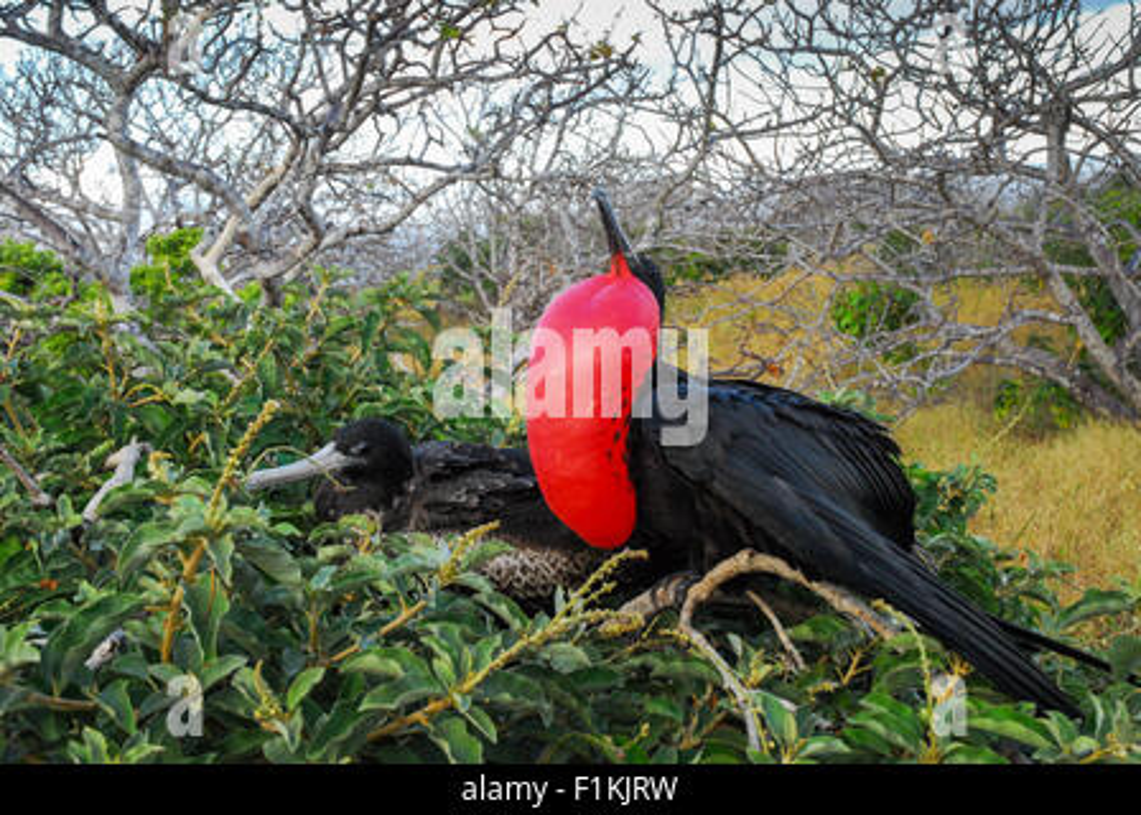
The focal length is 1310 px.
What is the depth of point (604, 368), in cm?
111.3
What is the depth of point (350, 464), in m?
1.244
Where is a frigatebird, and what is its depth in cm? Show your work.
Position in the image: (742, 477)
Endpoints: (533, 345), (1073, 706)
Span in pixels = sqrt((1073 - 533)**2 + (706 - 345)**2) = 650 px
Physical span ~ 55.0 cm
Distance from the camera = focal length * physical span / span in pixels = 1310 * 55.0 / 650 = 110.8 cm
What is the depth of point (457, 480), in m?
1.310
